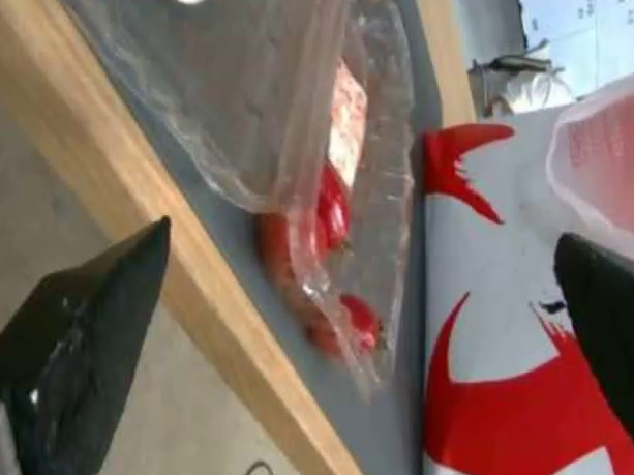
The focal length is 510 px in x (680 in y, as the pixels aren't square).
Which one is farther, camera-wise: the red fruit at (327, 217) or the spot at (477, 23)?
The spot at (477, 23).
Which one is farther, camera-wise: the spot at (544, 34) or the spot at (630, 352)?
The spot at (544, 34).
Which one is farther, camera-wise: the spot at (82, 12) or the spot at (178, 262)?
The spot at (178, 262).
What's the distance to the spot at (350, 120) from the camera position?
266 millimeters.
What distance is the spot at (381, 138) from the camera at?
284 millimeters.
